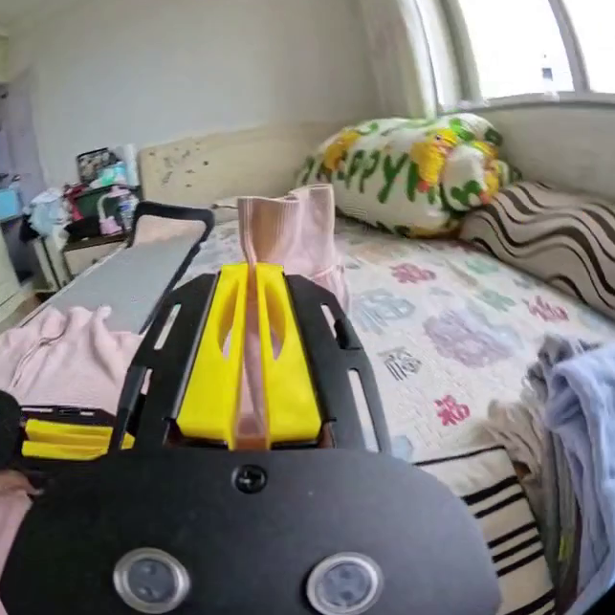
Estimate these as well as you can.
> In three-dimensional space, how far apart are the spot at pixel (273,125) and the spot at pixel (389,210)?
133 cm
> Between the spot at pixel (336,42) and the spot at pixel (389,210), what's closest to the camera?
the spot at pixel (389,210)
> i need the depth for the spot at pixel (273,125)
169 cm
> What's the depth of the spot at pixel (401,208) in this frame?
89 cm
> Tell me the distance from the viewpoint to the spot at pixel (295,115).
169 cm
